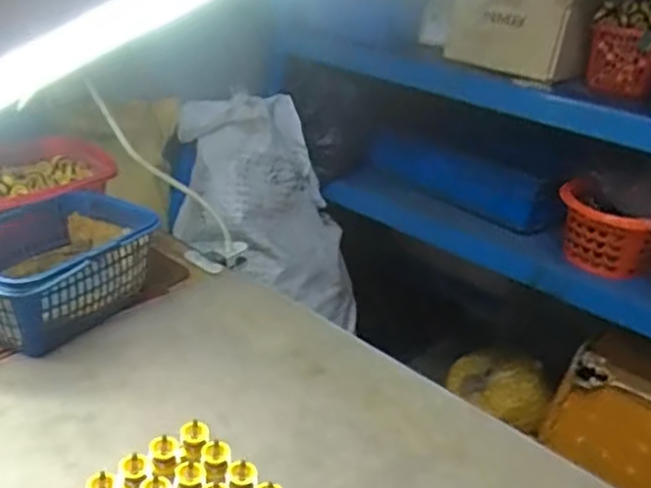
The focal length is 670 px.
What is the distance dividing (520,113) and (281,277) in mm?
518

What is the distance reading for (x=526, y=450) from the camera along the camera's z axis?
2.316 feet

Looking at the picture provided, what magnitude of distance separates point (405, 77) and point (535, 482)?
98.7 cm

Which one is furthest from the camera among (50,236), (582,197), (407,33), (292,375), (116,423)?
(407,33)

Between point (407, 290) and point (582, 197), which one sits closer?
point (582, 197)

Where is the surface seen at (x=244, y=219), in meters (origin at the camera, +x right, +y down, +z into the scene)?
(-0.153, -0.045, 1.260)

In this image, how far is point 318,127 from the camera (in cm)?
138.3

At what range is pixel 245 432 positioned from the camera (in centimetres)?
67.2

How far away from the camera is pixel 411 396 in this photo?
755 mm

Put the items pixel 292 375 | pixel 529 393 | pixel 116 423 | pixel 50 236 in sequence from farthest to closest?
pixel 529 393, pixel 50 236, pixel 292 375, pixel 116 423

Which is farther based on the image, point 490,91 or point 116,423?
point 490,91

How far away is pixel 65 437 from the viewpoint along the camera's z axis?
0.64 metres

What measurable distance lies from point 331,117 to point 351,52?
0.13 meters

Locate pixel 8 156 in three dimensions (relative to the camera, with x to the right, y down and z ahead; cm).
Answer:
(-48.0, -13.3, 98.3)

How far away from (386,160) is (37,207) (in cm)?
76.8

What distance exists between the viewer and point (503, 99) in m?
1.22

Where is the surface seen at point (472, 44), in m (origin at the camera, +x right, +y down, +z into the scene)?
(0.265, -0.362, 1.244)

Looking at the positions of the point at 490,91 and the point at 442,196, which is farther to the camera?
the point at 442,196

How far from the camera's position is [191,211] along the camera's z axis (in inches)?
48.92

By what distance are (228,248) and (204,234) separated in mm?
253

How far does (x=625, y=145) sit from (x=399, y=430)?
72.8cm

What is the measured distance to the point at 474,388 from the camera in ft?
5.18

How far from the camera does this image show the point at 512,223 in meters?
1.39
